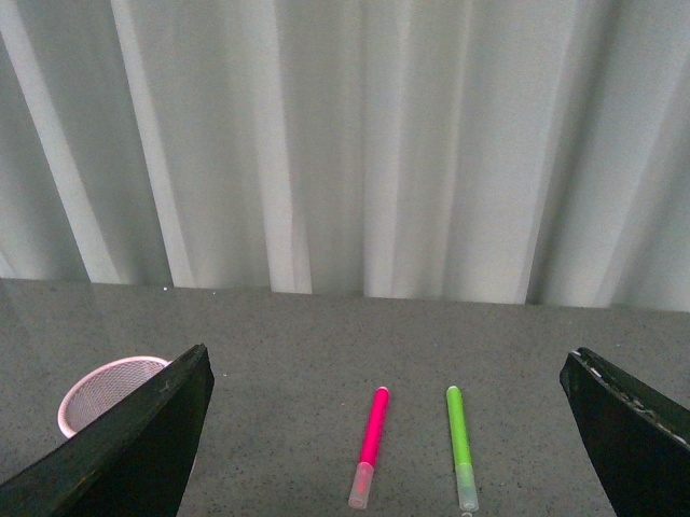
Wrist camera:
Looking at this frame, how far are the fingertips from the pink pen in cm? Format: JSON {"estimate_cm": 33.8}
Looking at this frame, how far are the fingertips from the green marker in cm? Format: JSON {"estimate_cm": 34.9}
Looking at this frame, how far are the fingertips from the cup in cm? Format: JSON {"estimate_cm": 34.5}
